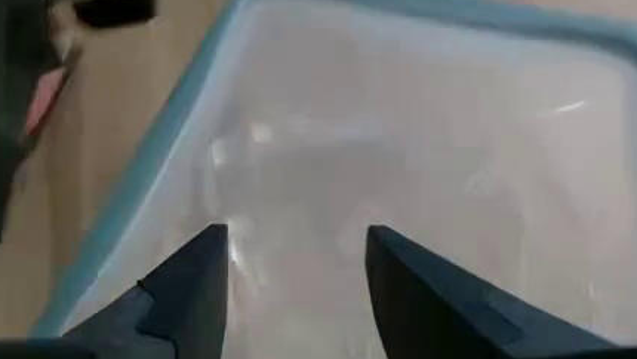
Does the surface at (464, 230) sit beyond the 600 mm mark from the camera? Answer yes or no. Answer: no
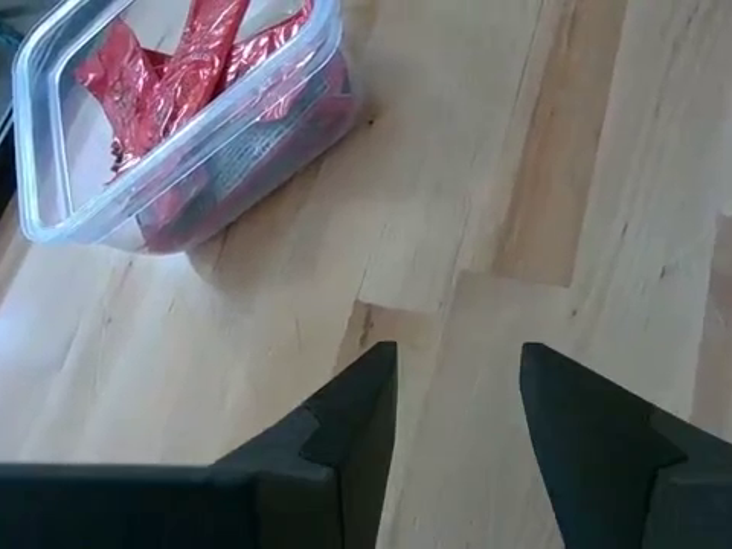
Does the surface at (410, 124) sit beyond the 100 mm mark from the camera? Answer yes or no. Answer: yes
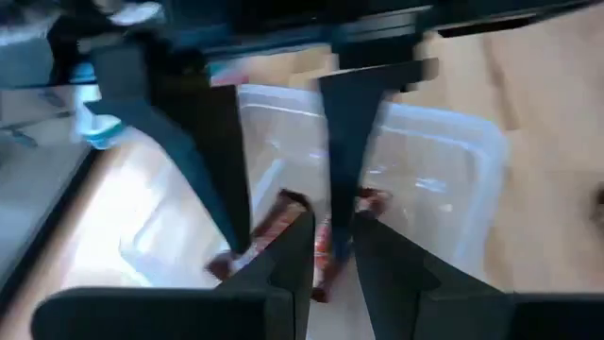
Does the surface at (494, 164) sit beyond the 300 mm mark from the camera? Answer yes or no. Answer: no
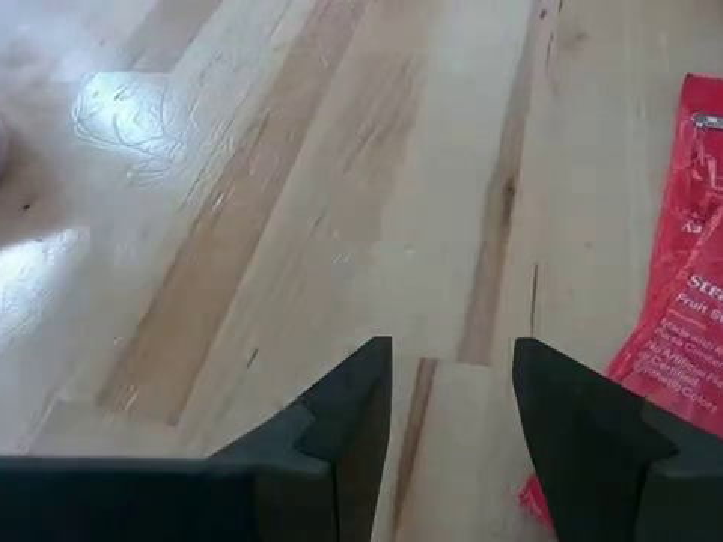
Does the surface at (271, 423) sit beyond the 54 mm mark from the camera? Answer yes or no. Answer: yes
